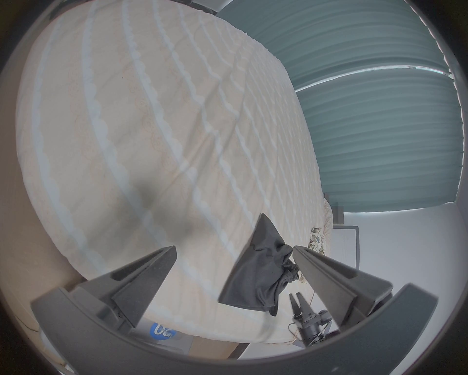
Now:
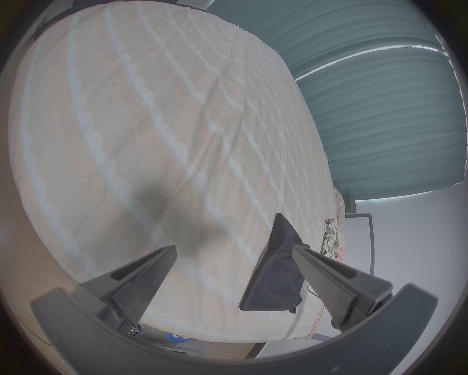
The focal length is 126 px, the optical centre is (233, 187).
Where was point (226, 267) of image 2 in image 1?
[208, 259]
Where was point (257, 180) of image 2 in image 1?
[245, 181]
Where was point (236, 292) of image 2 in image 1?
[216, 285]
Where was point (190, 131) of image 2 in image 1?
[187, 130]
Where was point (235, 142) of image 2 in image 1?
[227, 144]
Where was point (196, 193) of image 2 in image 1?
[186, 186]
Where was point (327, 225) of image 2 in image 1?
[313, 234]
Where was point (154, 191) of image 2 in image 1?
[149, 180]
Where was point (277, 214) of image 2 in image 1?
[261, 215]
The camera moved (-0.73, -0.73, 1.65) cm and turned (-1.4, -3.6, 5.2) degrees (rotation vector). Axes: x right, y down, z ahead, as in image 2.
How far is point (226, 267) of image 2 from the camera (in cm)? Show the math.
In image 1: (208, 259)
Lens distortion: too large to triangulate
Estimated depth ≈ 16.6 cm
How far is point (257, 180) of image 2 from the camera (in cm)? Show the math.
In image 1: (245, 181)
Lens distortion: small
With the camera's turn undone = (245, 181) rotated by (1.4, 3.6, -5.2) degrees = (252, 176)
Disparity in x = 252 - 257 = -5 px, too small to triangulate
Estimated depth ≈ 23.7 cm
